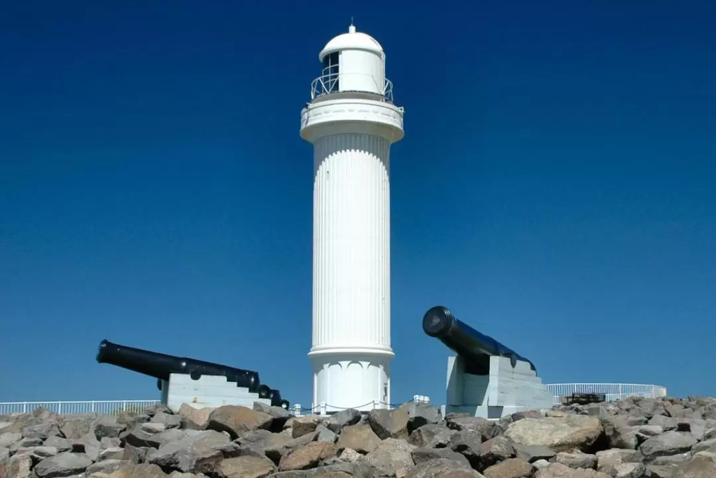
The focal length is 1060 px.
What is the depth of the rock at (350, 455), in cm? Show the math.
Edges: (338, 456), (363, 456)
Real size ≈ 37.1 cm
Size in pixels = 363 - 338 = 25 px
Depth = focal length × real size / size in pixels = 1060 × 37.1 / 25 = 1573.0 cm
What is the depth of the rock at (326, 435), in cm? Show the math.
Edges: (316, 437), (337, 437)
Real size ≈ 32.4 cm
Size in pixels = 337 - 316 = 21 px
Depth = focal length × real size / size in pixels = 1060 × 32.4 / 21 = 1635.4 cm
